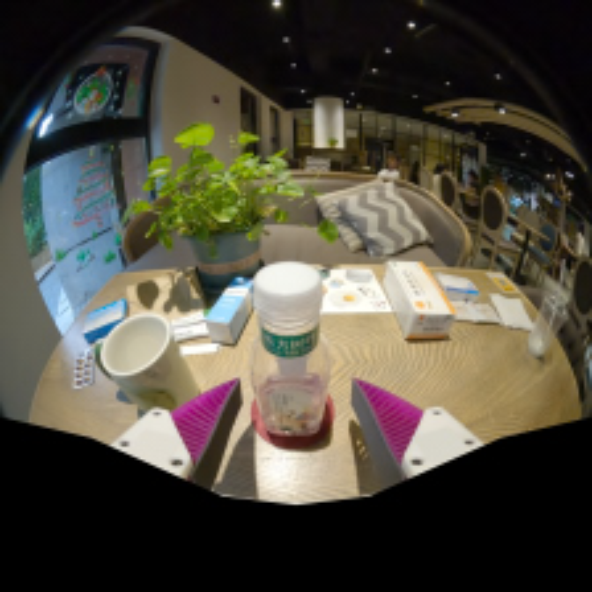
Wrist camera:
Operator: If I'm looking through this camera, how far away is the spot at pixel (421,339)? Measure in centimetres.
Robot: 30.5 cm
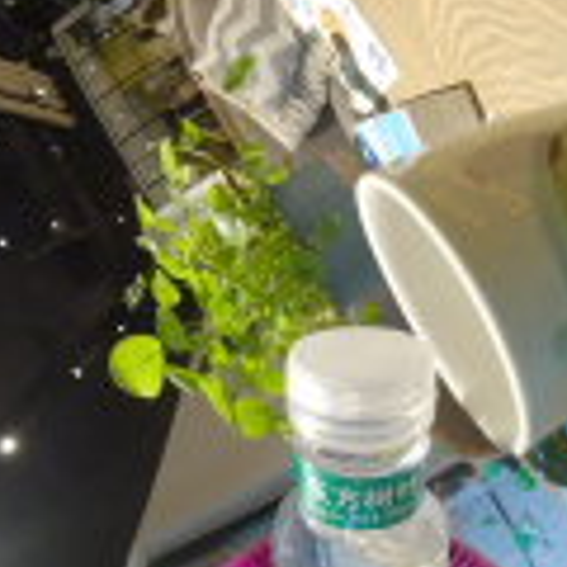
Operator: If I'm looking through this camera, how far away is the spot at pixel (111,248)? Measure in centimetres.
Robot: 506.4 cm
